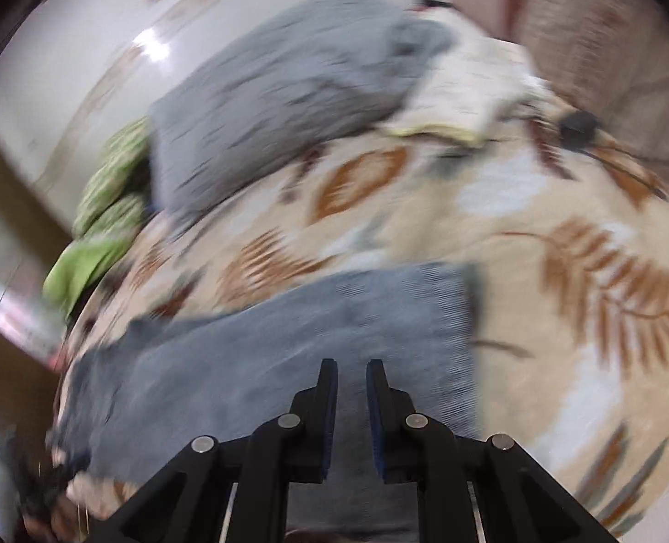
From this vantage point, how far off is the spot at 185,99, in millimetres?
502 millimetres
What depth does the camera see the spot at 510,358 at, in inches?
6.5 inches
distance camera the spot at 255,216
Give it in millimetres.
452 millimetres
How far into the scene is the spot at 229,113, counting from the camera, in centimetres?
44.8 centimetres
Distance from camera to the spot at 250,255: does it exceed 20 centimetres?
Yep
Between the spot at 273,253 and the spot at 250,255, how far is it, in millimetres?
46 millimetres
